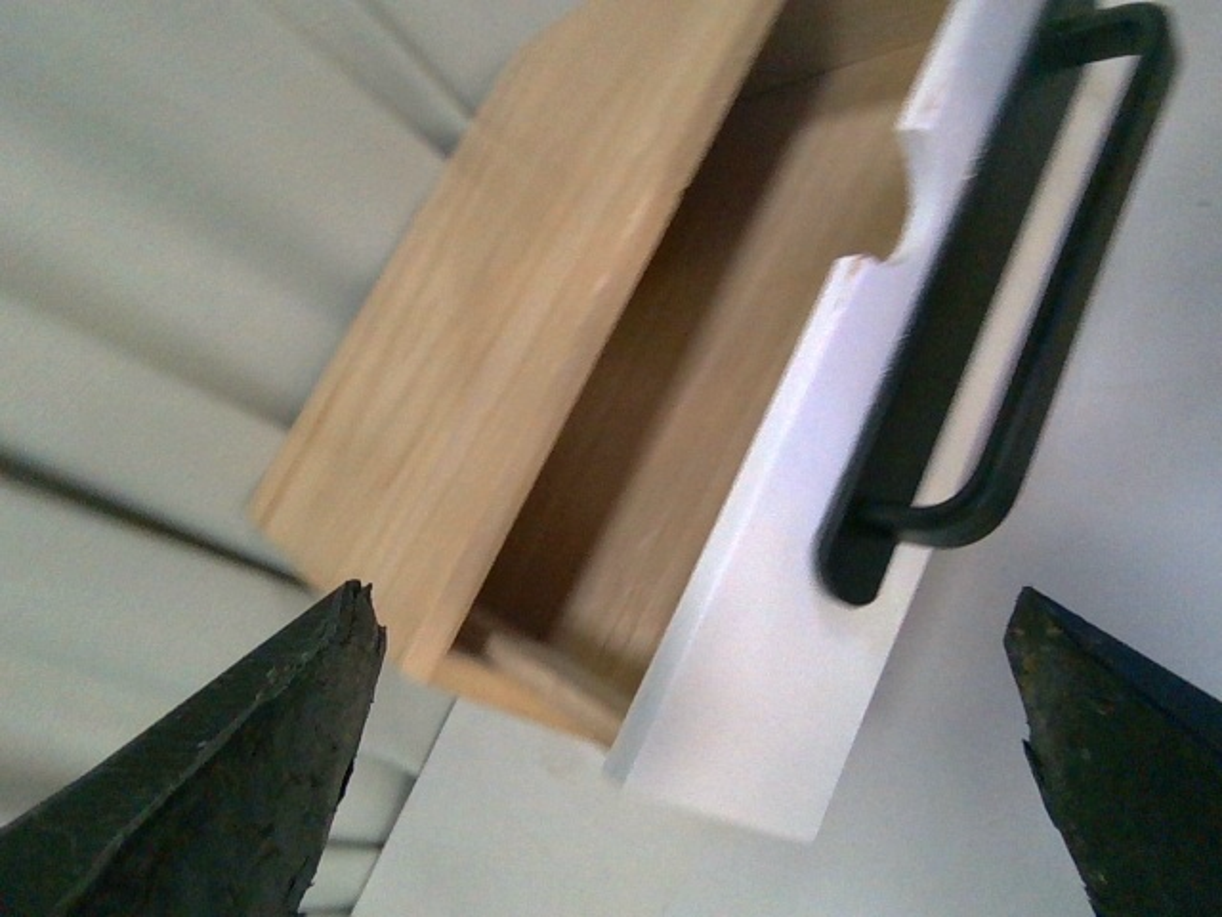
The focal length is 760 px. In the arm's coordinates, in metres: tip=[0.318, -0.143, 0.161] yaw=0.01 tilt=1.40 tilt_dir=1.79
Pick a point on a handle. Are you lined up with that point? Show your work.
Handle: at (881, 516)
Spot straight below the gripper: (842, 718)
Error right in the image ≈ -0.001 m
Error up in the image ≈ 0.067 m
Image right, in the arm's axes = (cos(yaw), sin(yaw)) = (cos(0.01), sin(0.01)) = (1.000, 0.010)
Image up, in the arm's axes = (-sin(yaw), cos(yaw)) = (-0.010, 1.000)
Move = error right * image right + error up * image up = -0.001 * (1.000, 0.010) + 0.067 * (-0.010, 1.000) = (-0.002, 0.067) m
Target = tip + move = (0.318, -0.143) + (-0.002, 0.067) = (0.316, -0.076) m
Length of the move = sqrt((-0.002)^2 + 0.067^2) = 0.067 m
Lined up (within 0.02 m)? 0.067 >= 0.02, so no
